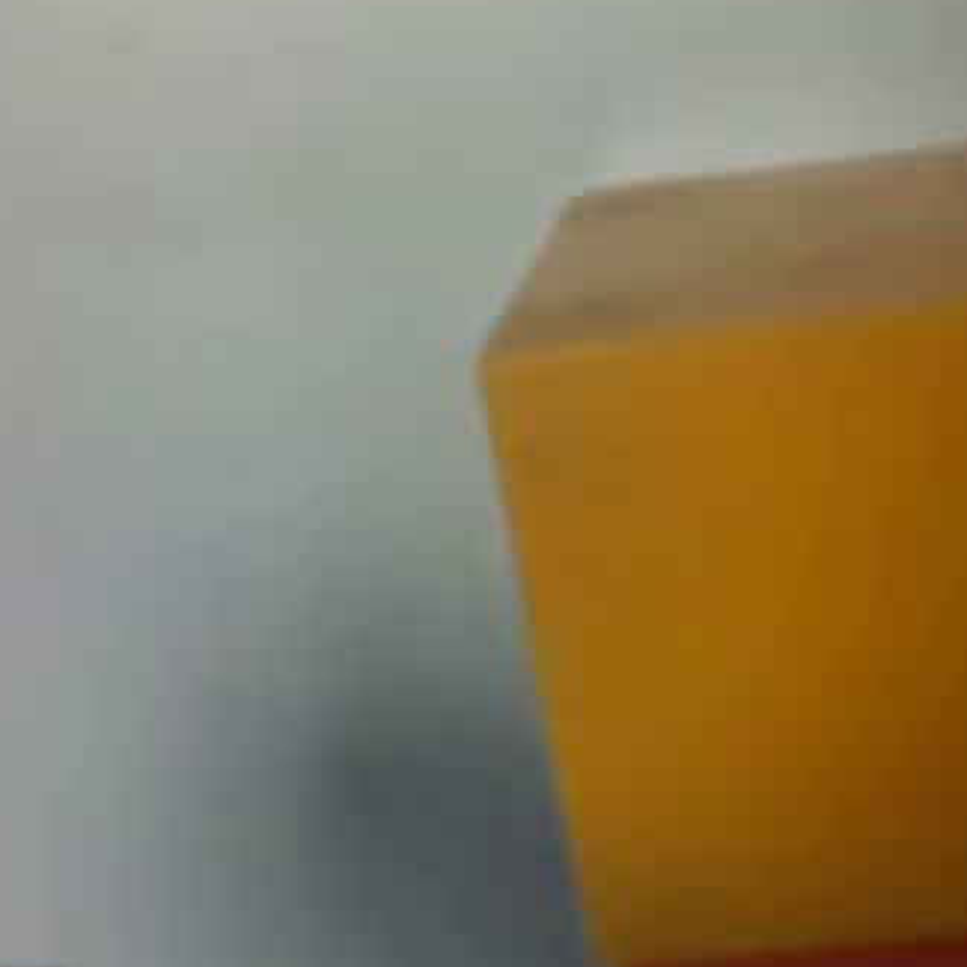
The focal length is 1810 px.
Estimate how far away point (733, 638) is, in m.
0.107
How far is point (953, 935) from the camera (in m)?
0.116
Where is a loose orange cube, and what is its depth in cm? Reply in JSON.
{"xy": [876, 611], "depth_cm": 10.6}
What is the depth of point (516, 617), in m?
0.151
